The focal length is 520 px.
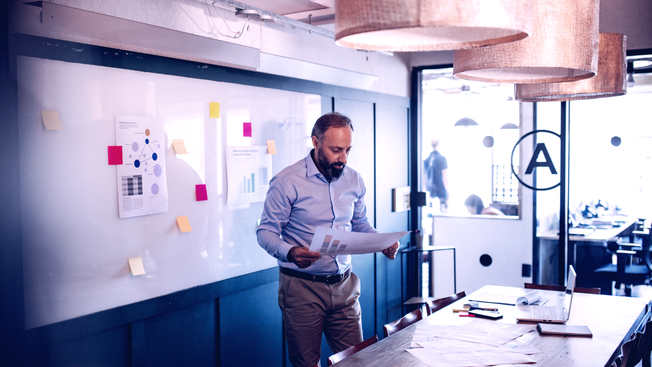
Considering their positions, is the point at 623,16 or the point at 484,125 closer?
the point at 623,16

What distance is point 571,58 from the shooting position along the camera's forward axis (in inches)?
72.4

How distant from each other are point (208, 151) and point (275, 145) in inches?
27.0

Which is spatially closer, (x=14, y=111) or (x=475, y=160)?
(x=14, y=111)

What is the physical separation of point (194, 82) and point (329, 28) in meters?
1.82

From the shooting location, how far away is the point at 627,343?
7.69ft

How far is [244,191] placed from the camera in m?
3.52

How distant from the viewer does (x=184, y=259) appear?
310 centimetres

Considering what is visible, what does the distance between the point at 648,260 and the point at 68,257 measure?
4.69 meters

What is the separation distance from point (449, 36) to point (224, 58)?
77.5 inches

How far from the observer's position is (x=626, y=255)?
15.7 ft

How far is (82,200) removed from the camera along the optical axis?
2529mm

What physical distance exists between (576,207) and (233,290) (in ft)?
11.2

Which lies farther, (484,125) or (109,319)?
(484,125)

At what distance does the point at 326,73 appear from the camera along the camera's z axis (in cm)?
418

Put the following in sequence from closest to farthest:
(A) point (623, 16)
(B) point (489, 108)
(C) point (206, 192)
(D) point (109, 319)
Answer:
(D) point (109, 319)
(C) point (206, 192)
(A) point (623, 16)
(B) point (489, 108)

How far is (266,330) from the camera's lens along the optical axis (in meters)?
3.74

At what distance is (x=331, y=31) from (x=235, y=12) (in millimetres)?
978

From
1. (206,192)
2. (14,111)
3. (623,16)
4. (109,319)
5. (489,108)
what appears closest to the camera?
(14,111)

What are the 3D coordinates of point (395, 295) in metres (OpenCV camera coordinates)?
(0.73, 1.17, 5.43)

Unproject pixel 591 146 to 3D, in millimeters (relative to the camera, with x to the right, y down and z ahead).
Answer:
(2493, -346, 4855)

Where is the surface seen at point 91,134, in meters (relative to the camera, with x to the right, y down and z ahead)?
(-1.16, -0.24, 2.56)

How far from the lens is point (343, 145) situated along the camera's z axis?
3.01 m
